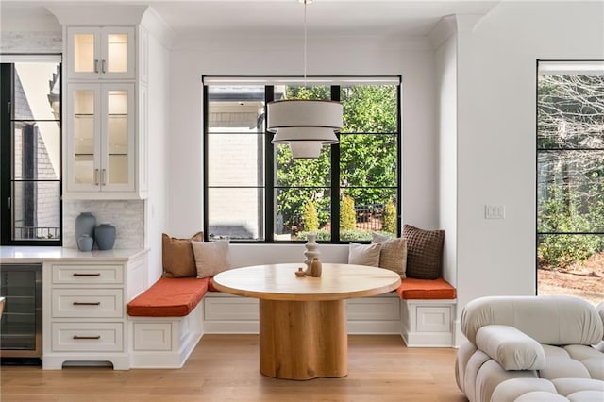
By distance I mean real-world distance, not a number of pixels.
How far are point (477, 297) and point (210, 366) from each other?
87.8 inches

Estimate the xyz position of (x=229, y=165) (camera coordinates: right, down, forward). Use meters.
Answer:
(-0.70, -0.34, 5.83)

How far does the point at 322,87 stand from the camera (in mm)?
5789

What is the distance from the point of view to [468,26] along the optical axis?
4.93 metres

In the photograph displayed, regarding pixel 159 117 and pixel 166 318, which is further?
pixel 159 117

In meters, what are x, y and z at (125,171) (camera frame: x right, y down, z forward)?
(-1.38, -0.23, 4.69)

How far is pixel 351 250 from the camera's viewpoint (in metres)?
5.55

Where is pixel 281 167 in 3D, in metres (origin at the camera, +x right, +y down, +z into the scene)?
(-0.20, -0.33, 5.84)

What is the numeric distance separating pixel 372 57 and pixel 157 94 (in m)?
2.02

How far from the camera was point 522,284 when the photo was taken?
5008mm

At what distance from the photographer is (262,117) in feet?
19.1

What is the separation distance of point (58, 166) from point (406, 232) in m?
3.23

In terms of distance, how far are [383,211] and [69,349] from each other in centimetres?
304

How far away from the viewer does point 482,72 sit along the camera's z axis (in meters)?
4.97

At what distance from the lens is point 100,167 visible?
468cm

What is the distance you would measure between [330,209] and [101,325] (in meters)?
2.41

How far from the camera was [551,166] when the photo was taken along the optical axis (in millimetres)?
5266

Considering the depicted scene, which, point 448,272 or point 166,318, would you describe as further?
point 448,272

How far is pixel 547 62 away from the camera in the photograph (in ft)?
16.6

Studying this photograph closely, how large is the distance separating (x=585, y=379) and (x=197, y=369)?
8.54 ft
